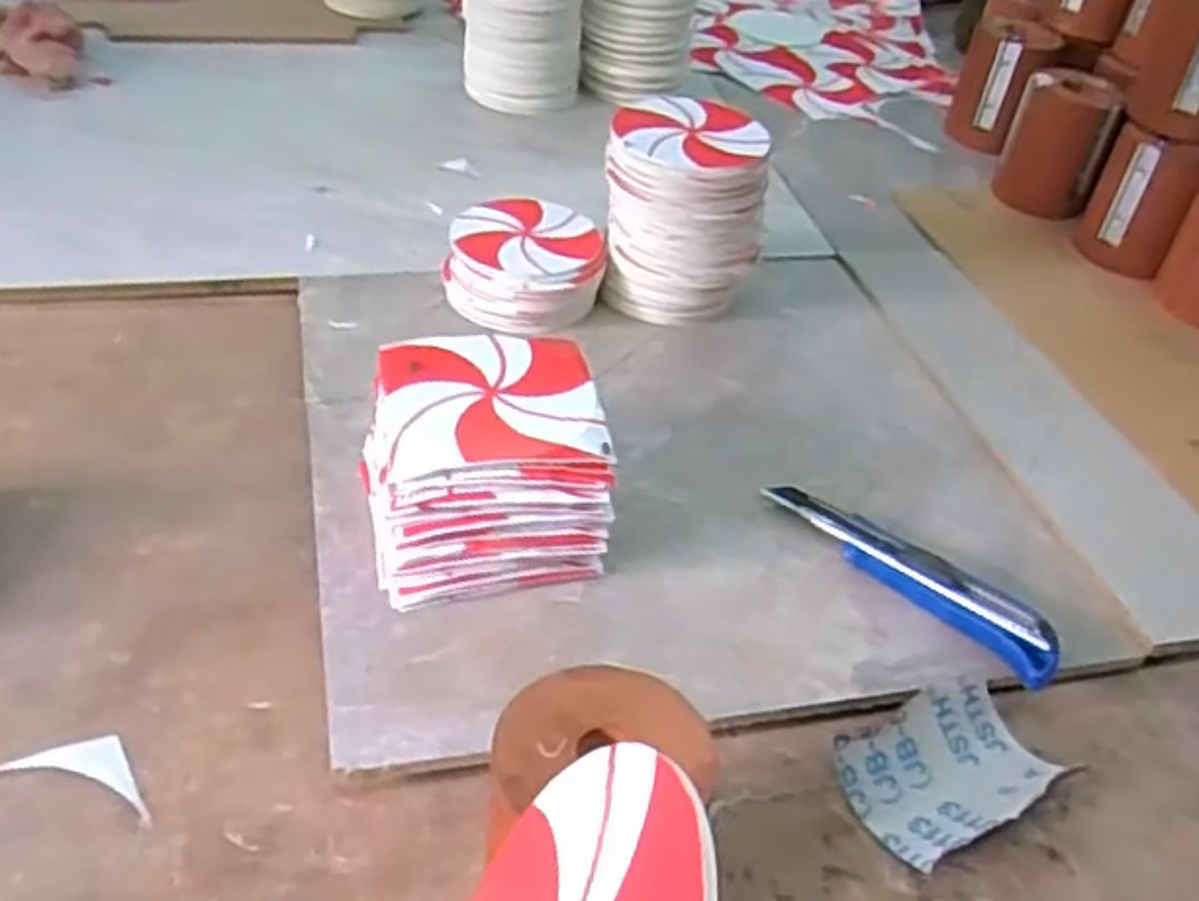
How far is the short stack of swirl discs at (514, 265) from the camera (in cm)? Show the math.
Edges: (442, 265), (606, 265)
Actual size ~ 11.1 cm
Size in the image = 606 - 442 = 164 px
Focal length ~ 1100 px
Depth = focal length * actual size / size in the image = 1100 * 11.1 / 164 = 74.5 cm
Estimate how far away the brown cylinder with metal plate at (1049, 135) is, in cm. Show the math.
Edges: (1084, 72), (1032, 215)
Actual size ~ 12.7 cm
Size in the image = sqrt((1084 - 1032)**2 + (215 - 72)**2) = 152 px
Depth = focal length * actual size / size in the image = 1100 * 12.7 / 152 = 91.9 cm
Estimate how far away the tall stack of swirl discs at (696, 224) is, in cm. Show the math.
Edges: (677, 95), (677, 325)
Actual size ~ 15.4 cm
Size in the image = 325 - 95 = 230 px
Depth = focal length * actual size / size in the image = 1100 * 15.4 / 230 = 73.7 cm
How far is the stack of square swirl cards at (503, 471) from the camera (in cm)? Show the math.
Edges: (489, 332), (489, 593)
Actual size ~ 13.2 cm
Size in the image = 593 - 332 = 261 px
Depth = focal length * actual size / size in the image = 1100 * 13.2 / 261 = 55.6 cm
